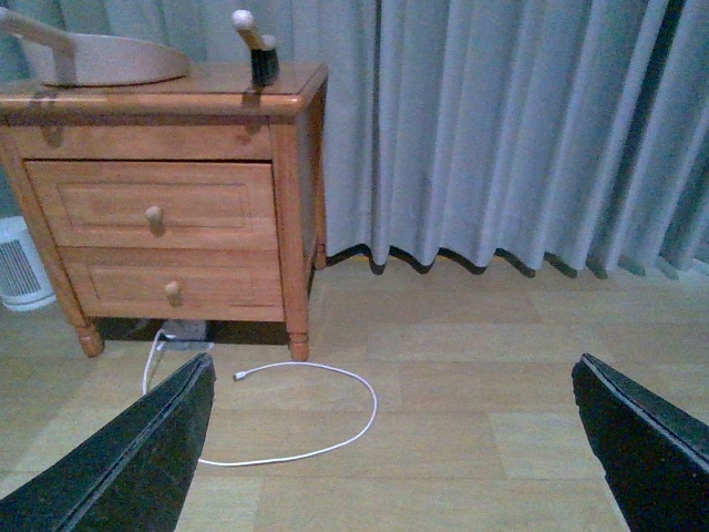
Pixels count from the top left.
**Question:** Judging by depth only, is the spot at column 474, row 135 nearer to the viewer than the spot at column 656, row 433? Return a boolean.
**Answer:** False

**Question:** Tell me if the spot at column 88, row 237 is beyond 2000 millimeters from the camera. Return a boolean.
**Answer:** False

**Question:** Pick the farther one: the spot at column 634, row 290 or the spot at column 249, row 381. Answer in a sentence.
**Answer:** When the spot at column 634, row 290 and the spot at column 249, row 381 are compared by camera distance, the farther is the spot at column 634, row 290.

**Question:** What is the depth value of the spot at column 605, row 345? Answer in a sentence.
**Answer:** Seen from the camera, the spot at column 605, row 345 lies at a depth of 927 millimeters.

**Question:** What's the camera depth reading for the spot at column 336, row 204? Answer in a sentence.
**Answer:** The camera sees the spot at column 336, row 204 at a depth of 1115 millimeters.

